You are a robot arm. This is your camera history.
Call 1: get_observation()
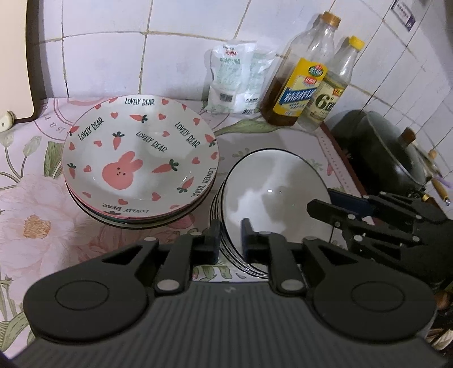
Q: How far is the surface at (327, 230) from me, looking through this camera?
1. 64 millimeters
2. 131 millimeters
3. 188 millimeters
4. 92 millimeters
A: 3
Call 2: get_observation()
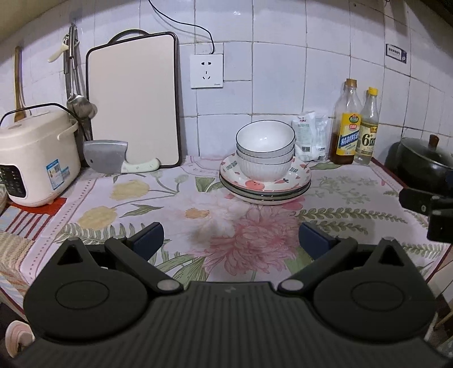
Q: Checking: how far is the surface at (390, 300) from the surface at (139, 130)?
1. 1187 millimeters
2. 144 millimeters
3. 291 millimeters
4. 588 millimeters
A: 4
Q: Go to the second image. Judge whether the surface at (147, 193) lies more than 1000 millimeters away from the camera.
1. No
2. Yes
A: 1
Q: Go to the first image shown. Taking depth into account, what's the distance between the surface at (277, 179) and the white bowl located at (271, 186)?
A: 9 millimeters
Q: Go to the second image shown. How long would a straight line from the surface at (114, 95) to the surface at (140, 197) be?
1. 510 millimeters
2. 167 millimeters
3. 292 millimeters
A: 3
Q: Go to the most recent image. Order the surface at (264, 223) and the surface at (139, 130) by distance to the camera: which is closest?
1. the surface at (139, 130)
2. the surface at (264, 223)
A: 2
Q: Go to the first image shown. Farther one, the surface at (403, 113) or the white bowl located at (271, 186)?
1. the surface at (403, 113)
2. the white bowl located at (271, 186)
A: 1
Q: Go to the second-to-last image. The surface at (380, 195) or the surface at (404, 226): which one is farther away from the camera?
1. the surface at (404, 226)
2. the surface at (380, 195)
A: 2
